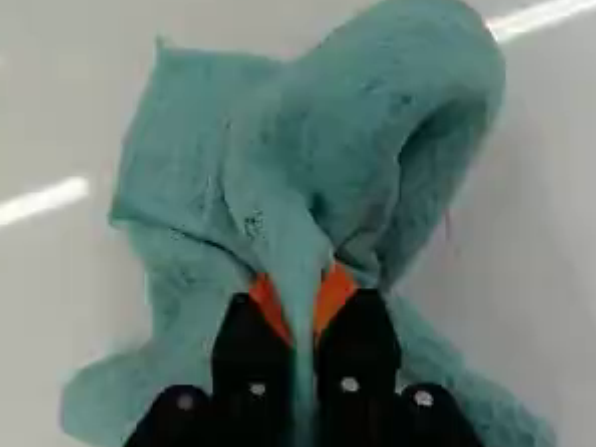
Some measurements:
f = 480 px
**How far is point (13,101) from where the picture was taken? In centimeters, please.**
26.5

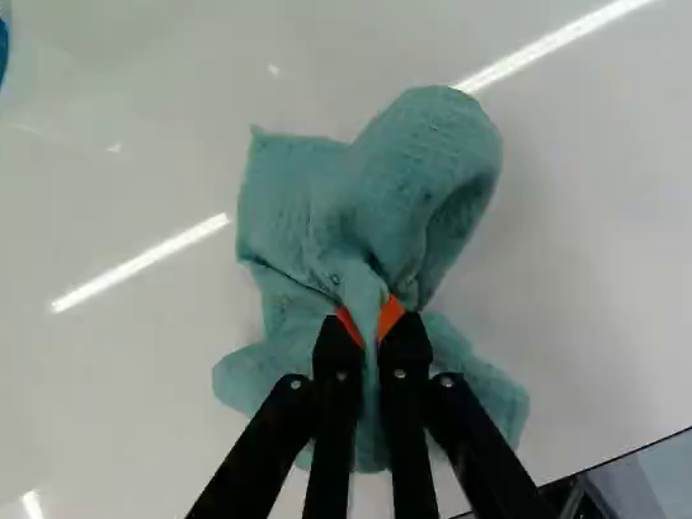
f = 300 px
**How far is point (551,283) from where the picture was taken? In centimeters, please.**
18.3

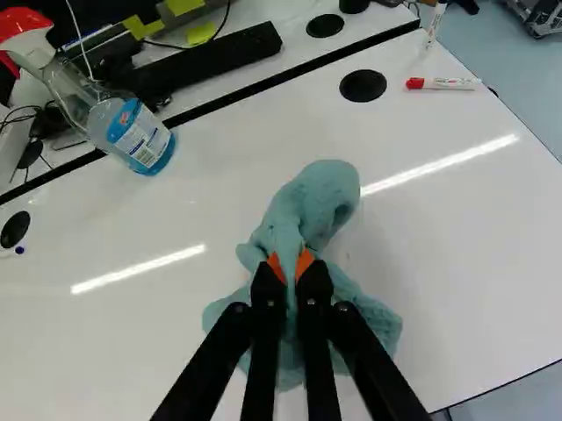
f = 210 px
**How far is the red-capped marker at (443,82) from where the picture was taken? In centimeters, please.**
37.4

